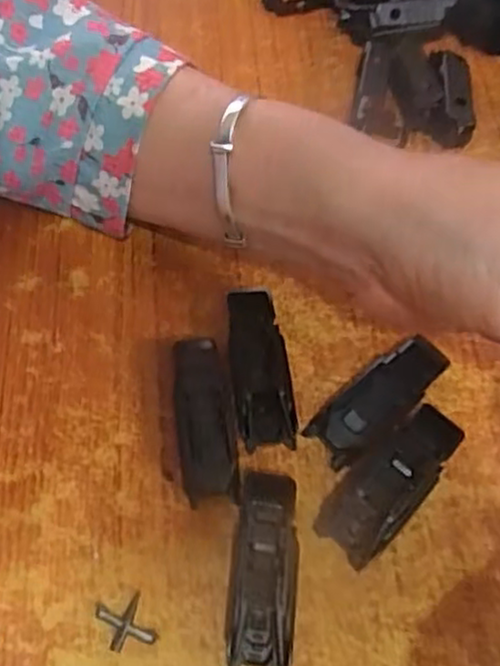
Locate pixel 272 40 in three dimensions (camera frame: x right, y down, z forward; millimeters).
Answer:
(11, -163, 375)

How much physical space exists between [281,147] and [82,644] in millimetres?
194

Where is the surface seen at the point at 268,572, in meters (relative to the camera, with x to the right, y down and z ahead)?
(0.004, 0.087, 0.274)

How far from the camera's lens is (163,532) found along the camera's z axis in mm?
279

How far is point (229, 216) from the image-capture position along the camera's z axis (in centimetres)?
25.6

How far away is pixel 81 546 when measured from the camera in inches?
10.75

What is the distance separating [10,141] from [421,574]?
0.231 m

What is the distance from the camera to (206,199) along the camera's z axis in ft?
0.834

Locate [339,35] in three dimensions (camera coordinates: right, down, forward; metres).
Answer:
(0.047, -0.164, 0.374)

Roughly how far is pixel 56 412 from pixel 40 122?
0.121 meters

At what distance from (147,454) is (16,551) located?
0.206ft

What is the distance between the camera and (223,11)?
1.221ft

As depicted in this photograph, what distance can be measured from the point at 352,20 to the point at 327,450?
0.738ft

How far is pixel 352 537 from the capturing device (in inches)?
11.00

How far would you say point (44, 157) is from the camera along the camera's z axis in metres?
0.264

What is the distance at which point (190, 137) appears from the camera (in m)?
0.245

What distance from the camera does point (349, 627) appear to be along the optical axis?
0.276m
